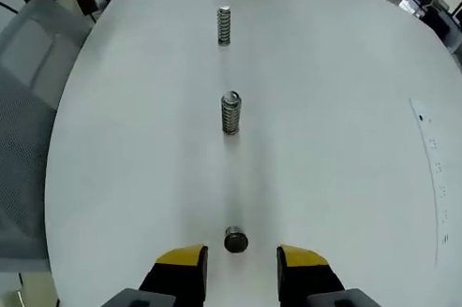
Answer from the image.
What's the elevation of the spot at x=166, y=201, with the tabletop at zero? 0.000 m
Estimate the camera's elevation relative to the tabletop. 0.185 m
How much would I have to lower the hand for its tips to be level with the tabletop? 0.049 m
